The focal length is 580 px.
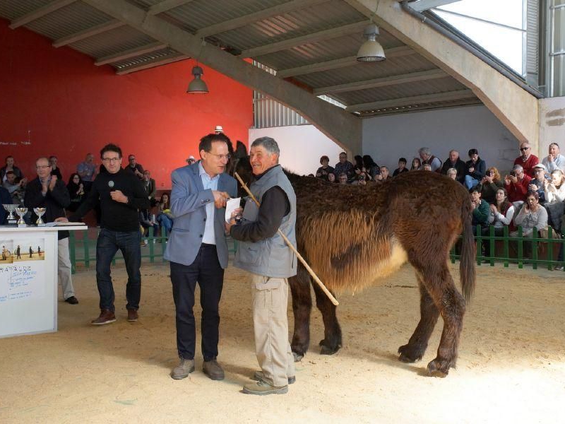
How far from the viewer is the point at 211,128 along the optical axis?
878 inches

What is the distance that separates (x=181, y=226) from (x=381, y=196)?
5.61ft

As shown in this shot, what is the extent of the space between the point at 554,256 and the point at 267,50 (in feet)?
29.5

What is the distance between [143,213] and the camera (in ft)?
53.1

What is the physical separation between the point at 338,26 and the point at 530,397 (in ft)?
36.9

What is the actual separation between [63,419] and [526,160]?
38.1 ft

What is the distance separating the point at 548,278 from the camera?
964 cm

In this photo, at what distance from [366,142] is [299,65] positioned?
4009 millimetres

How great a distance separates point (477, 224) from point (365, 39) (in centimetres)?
489

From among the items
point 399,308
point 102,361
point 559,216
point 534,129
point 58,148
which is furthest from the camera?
point 58,148

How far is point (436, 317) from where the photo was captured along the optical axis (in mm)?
5136

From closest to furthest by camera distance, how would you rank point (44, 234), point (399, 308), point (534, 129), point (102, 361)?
point (102, 361)
point (44, 234)
point (399, 308)
point (534, 129)

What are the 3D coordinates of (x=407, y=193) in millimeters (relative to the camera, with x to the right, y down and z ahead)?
(1037, -156, 4857)

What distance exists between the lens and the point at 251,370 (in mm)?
4771

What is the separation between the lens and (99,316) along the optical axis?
6.52 m

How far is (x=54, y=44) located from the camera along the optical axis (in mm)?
18121

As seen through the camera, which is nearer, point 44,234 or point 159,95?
point 44,234

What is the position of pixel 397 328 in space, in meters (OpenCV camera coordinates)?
(1.22, 1.24, 6.22)

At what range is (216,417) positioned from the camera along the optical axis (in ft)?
12.4

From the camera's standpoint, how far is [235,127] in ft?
77.1

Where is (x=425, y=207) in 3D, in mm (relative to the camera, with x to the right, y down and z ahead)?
(1167, -37, 4763)

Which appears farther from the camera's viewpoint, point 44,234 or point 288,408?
point 44,234

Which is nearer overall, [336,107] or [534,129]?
[534,129]
